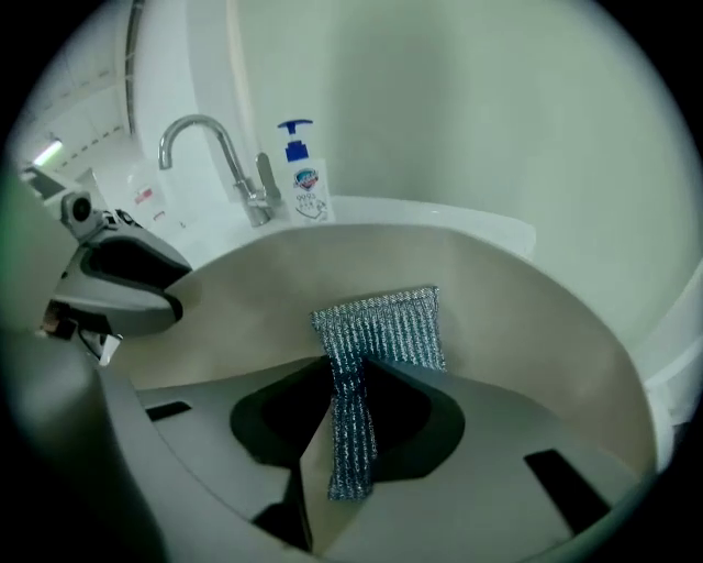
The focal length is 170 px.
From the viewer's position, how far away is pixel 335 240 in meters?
0.112

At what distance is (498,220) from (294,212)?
29.6 centimetres

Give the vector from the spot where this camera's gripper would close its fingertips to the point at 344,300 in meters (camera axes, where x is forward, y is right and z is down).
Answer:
(0.017, 0.002, -0.036)

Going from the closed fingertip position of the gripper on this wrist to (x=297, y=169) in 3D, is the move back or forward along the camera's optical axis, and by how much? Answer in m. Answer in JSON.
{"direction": "forward", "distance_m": 0.091}

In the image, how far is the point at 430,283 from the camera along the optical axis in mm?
113

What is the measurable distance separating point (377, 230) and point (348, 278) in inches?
1.65

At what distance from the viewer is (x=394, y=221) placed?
0.793ft

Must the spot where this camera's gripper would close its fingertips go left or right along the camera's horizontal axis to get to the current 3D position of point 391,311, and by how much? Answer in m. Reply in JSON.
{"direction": "right", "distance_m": 0.035}

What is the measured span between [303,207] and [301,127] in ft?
0.376

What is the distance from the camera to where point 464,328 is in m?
0.096

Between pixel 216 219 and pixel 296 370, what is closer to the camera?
pixel 296 370

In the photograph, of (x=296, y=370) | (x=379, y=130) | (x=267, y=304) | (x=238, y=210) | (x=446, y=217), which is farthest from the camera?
(x=238, y=210)

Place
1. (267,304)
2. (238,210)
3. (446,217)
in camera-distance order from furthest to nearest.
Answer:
(238,210), (446,217), (267,304)

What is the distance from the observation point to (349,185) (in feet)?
1.270

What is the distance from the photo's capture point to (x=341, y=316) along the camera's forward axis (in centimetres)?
11.7

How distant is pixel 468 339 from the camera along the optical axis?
0.094 meters

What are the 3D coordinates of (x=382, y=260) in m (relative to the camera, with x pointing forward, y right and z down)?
(0.119, 0.023, -0.013)

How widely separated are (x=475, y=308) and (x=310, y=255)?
0.117 meters

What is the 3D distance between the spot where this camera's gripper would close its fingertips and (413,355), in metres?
0.049

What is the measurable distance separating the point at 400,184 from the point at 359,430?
406mm

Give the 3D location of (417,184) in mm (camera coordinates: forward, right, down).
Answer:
(309, 140, -198)

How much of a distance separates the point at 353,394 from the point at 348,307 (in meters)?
0.062

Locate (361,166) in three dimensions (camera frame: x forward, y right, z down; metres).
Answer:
(0.342, 0.024, -0.258)

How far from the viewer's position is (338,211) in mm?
280

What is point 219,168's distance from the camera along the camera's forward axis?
39.5 cm

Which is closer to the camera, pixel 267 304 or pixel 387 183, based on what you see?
pixel 267 304

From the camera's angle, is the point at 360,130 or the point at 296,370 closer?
the point at 296,370
